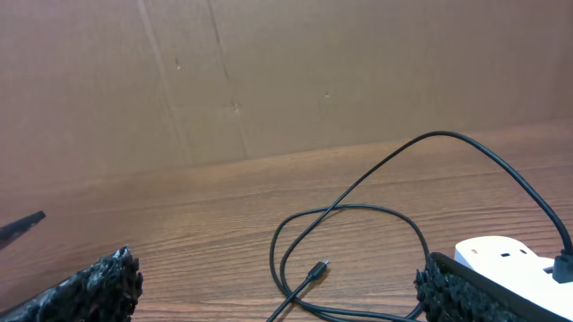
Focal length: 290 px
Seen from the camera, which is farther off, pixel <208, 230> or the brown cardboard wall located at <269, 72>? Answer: the brown cardboard wall located at <269, 72>
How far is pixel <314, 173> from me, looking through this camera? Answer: about 54.1 centimeters
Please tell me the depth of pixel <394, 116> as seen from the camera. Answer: about 59.1 centimeters
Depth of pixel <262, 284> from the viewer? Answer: about 32.8 centimeters
